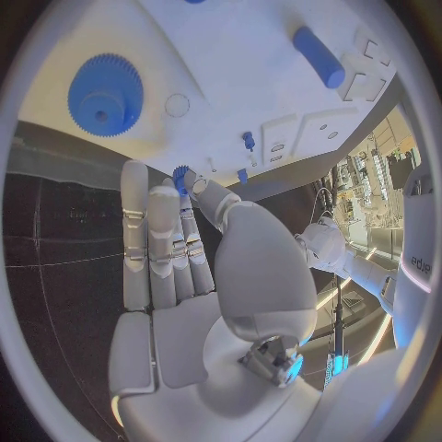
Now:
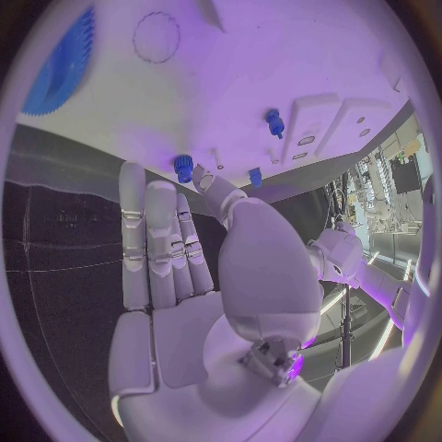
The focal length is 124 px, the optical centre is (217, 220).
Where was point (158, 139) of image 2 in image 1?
[173, 153]
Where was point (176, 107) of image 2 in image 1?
[186, 136]
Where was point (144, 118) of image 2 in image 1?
[166, 142]
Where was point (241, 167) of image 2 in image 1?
[230, 168]
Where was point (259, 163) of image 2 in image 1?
[244, 165]
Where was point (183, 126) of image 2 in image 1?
[189, 146]
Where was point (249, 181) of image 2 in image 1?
[237, 180]
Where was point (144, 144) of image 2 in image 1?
[163, 156]
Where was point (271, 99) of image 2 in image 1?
[244, 127]
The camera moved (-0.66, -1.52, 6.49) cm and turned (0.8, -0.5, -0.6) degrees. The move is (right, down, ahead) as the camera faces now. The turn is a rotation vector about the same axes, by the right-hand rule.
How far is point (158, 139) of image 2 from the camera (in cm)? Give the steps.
Match in image 1: (173, 153)
Lens distortion: too large to triangulate
Depth by eye: about 9.3 cm
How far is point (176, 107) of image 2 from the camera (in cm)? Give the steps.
Match in image 1: (186, 136)
Lens distortion: too large to triangulate
Depth by eye: about 7.1 cm
